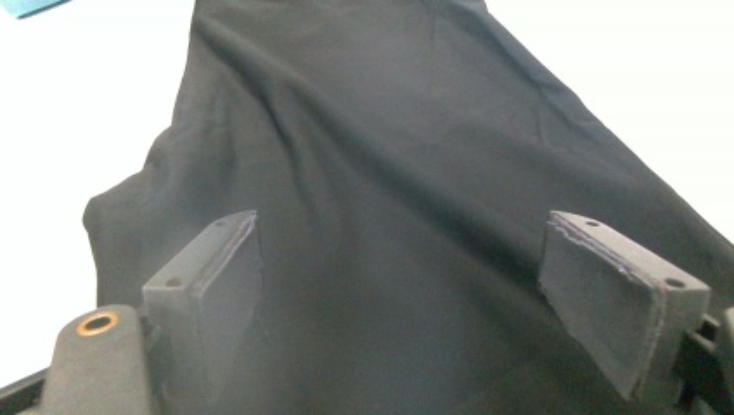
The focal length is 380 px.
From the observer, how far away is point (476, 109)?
186mm

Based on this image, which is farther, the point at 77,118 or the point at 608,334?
the point at 77,118

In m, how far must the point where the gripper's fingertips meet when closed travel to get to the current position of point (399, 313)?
0.035

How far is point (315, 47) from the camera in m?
0.234

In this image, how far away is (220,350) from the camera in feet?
0.228

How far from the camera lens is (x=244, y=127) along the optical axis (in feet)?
0.644

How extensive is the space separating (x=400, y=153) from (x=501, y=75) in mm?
76

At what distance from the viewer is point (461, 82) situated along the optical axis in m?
0.200

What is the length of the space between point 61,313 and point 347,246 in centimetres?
11.4

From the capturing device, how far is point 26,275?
15.7cm

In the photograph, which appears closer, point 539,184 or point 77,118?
point 539,184

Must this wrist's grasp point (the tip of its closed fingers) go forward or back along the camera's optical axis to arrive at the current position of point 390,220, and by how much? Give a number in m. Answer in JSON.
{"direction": "forward", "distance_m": 0.040}

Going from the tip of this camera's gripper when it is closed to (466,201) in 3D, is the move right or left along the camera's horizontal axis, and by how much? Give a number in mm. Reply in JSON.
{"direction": "right", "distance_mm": 32}

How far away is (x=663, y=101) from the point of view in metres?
0.175

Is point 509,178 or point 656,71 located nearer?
point 509,178

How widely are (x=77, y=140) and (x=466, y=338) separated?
0.224 m

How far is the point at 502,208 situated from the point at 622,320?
0.086 m

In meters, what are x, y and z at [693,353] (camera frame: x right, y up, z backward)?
(0.051, -0.023, -0.058)

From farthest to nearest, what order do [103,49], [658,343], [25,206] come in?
[103,49], [25,206], [658,343]

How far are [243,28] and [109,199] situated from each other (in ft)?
0.494

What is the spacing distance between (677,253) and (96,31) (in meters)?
0.376

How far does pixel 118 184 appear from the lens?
0.181 meters

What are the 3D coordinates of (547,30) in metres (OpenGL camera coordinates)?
(0.106, 0.104, -0.219)

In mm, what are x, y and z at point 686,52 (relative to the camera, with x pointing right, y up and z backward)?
(166, 80, -193)

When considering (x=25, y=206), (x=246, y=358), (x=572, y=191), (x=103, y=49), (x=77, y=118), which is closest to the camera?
(x=246, y=358)

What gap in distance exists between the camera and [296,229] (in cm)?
15.5

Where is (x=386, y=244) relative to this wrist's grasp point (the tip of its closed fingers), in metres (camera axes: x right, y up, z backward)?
(-0.001, -0.008, -0.034)
